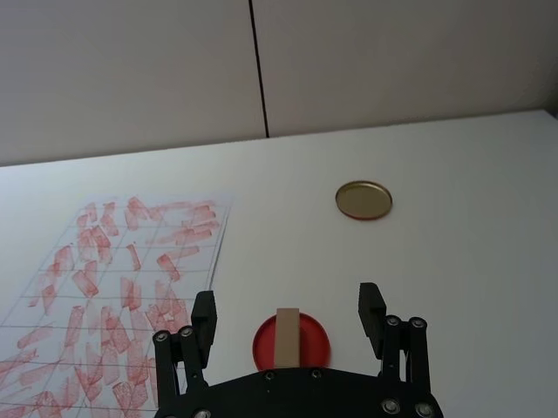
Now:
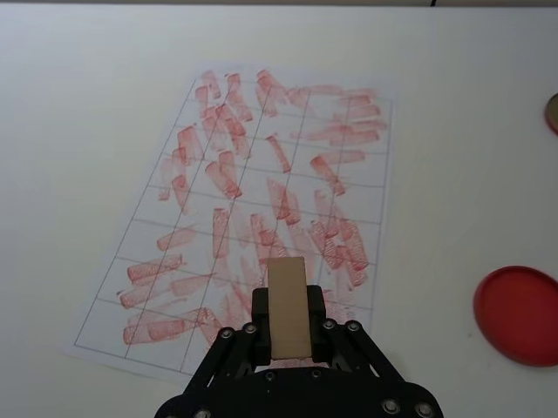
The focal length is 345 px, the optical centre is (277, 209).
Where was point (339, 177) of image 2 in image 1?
[177, 267]
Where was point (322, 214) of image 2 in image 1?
[158, 298]
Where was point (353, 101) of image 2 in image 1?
[197, 210]
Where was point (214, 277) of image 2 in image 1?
[60, 363]
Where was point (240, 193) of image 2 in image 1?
[96, 292]
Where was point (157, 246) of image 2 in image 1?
[16, 345]
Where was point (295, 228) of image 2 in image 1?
[135, 312]
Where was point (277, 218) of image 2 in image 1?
[123, 306]
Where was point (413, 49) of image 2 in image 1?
[248, 168]
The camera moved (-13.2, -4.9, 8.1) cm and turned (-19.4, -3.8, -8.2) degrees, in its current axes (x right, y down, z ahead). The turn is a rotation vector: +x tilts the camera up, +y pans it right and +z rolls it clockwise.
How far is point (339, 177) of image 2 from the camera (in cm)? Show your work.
Same point in image 1: (177, 267)
Lens distortion: small
Corrected for the turn = (177, 267) rotated by (19.4, 3.8, 8.2) degrees = (202, 136)
Disparity in x = 202 - 339 = -137 px
Pixels from centre = 202 - 277 = -75 px
Depth = (focal length · move right - pixels from centre · move ahead) / disparity = (345 · (-13.2) - (-75) · 8.1) / (-137) = (-4554 - (-607.5)) / (-137) = -3946.5 / (-137) = 28.8 cm
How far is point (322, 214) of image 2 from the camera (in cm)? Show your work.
Same point in image 1: (158, 298)
Lens distortion: small
Corrected for the turn = (158, 298) rotated by (19.4, 3.8, 8.2) degrees = (183, 164)
Disparity in x = 183 - 322 = -139 px
Pixels from centre = 183 - 277 = -94 px
Depth = (focal length · move right - pixels from centre · move ahead) / disparity = (345 · (-13.2) - (-94) · 8.1) / (-139) = (-4554 - (-761.4)) / (-139) = -3792.6 / (-139) = 27.3 cm
